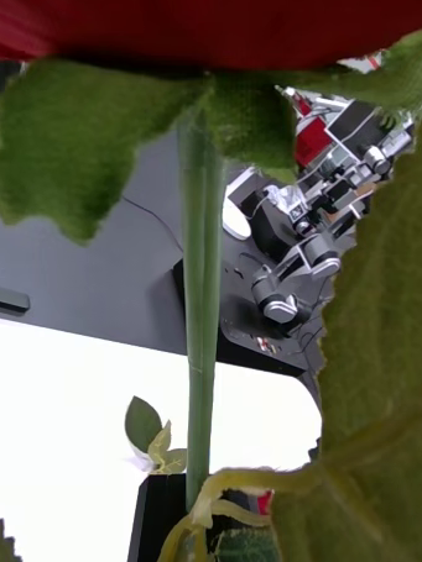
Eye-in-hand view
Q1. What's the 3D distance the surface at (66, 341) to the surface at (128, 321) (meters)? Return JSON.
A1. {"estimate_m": 1.45}

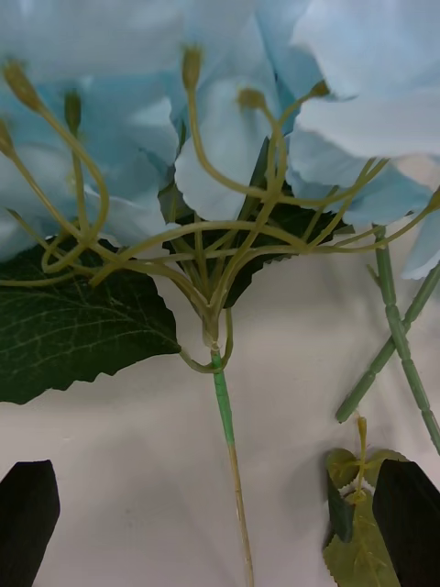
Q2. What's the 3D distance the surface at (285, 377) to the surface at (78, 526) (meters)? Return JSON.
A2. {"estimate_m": 0.12}

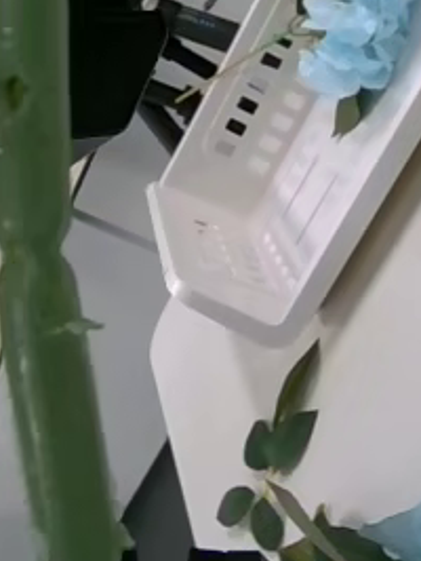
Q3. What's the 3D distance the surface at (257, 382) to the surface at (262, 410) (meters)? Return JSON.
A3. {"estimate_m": 0.03}

